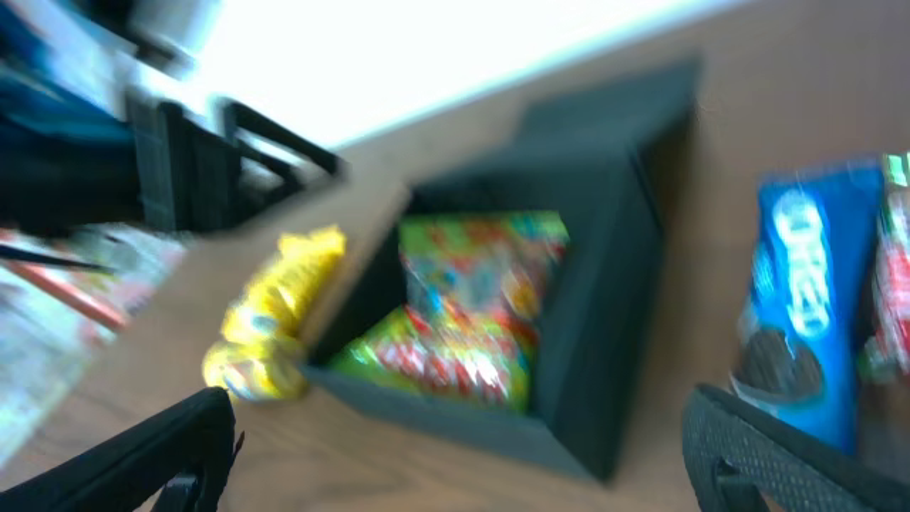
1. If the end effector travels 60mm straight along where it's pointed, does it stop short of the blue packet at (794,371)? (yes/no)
Yes.
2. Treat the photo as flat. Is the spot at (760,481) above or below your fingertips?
Below.
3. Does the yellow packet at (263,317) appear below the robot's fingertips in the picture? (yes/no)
No.
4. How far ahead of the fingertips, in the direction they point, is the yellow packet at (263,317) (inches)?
12.8in.
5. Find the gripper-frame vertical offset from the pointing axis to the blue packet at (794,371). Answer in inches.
Down: 1.8in.
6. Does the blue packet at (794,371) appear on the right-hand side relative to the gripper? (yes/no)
Yes.
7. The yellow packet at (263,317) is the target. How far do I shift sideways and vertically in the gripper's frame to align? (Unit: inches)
Left: 7.6in, down: 7.2in.
